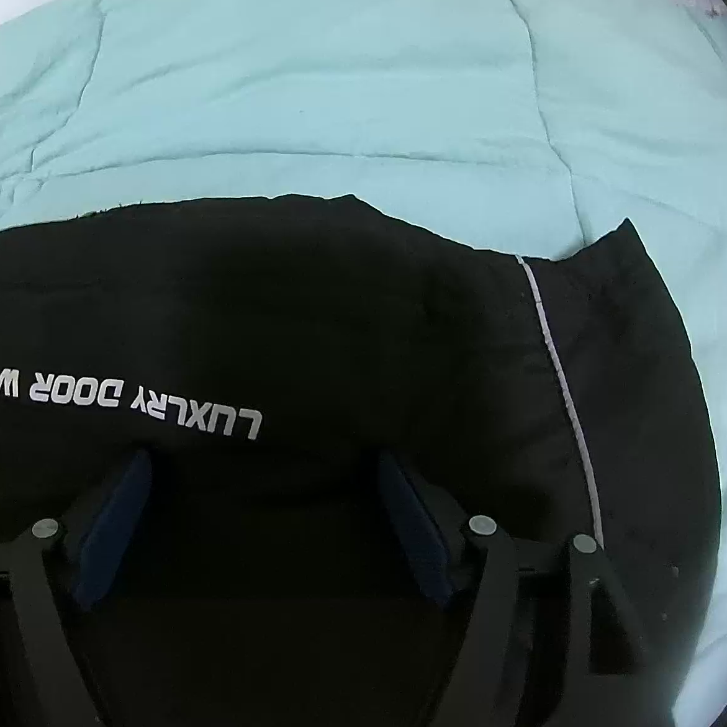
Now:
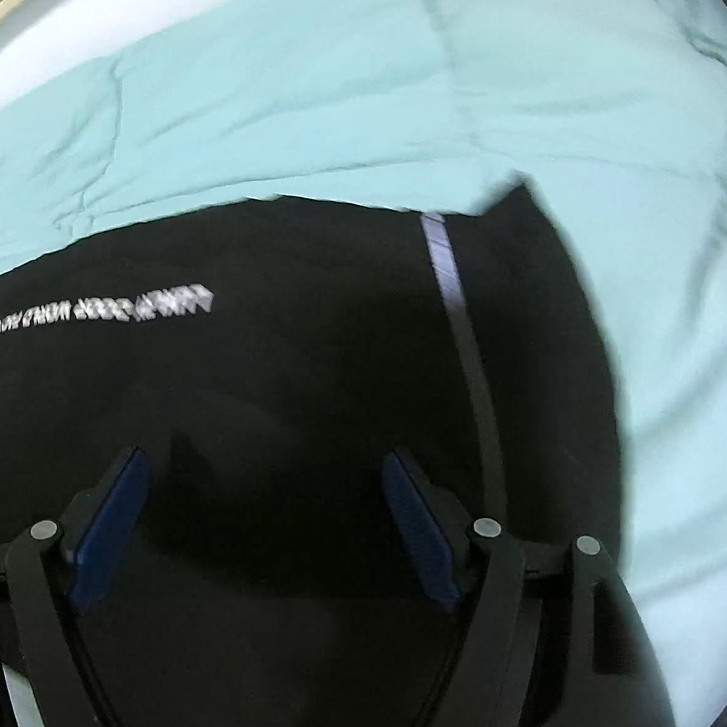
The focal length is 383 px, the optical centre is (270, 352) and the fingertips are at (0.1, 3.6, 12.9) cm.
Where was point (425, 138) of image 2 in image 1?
[502, 138]
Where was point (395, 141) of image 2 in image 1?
[467, 136]
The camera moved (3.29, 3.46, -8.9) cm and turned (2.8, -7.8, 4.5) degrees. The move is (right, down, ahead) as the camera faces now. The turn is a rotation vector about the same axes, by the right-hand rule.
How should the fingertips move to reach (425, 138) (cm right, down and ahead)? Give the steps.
In image 1: (502, 138)
Lens distortion: too large to triangulate
Estimated depth ≈ 25.0 cm
Right of the camera ≈ 12.3 cm
Down from the camera ≈ -17.0 cm
Offset = (right, down, depth) − fingertips = (12.3, -17.0, 25.0) − (0.1, 3.6, 12.9) = (12.2, -20.6, 12.1) cm
Between the fingers? no
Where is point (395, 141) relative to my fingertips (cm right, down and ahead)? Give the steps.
In image 1: (467, 136)
Lens distortion: too large to triangulate
Estimated depth ≈ 25.8 cm
Right of the camera ≈ 9.9 cm
Down from the camera ≈ -16.7 cm
Offset = (right, down, depth) − fingertips = (9.9, -16.7, 25.8) − (0.1, 3.6, 12.9) = (9.8, -20.3, 12.9) cm
Between the fingers? no
